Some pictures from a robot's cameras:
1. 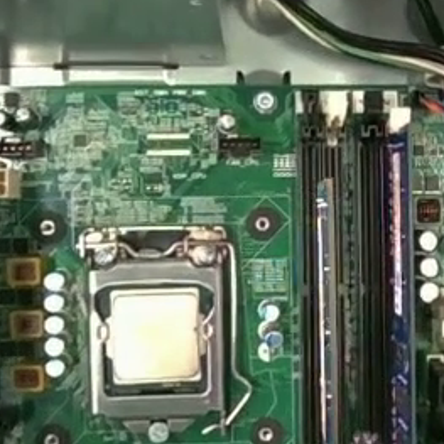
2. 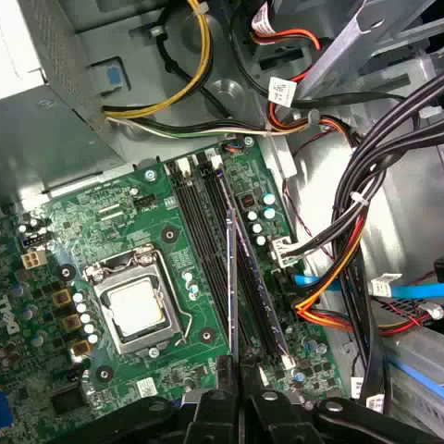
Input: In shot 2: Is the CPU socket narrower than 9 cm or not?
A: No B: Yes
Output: B
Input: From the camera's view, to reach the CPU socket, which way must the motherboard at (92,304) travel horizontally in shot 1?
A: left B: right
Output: B
